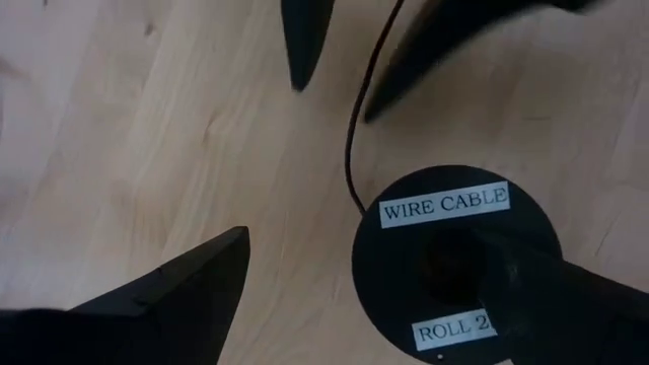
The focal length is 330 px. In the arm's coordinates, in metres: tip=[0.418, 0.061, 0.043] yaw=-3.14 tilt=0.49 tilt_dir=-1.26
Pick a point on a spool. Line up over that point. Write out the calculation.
Spool: pixel (457, 261)
Where the gripper would land: (358, 241)
Error right in the image ≈ 0.033 m
Error up in the image ≈ -0.006 m
Image right, in the arm's axes = (cos(yaw), sin(yaw)) = (cos(-3.14), sin(-3.14)) = (-1.000, -0.002)
Image up, in the arm's axes = (-sin(yaw), cos(yaw)) = (0.002, -1.000)
Move = error right * image right + error up * image up = 0.033 * (-1.000, -0.002) + (-0.006) * (0.002, -1.000) = (-0.033, 0.006) m
New position = tip + move = (0.418, 0.061) + (-0.033, 0.006) = (0.385, 0.067) m
Length of the move = sqrt((-0.033)^2 + 0.006^2) = 0.034 m
Lined up to begin with (within 0.02 m)? 0.034 >= 0.02, so no
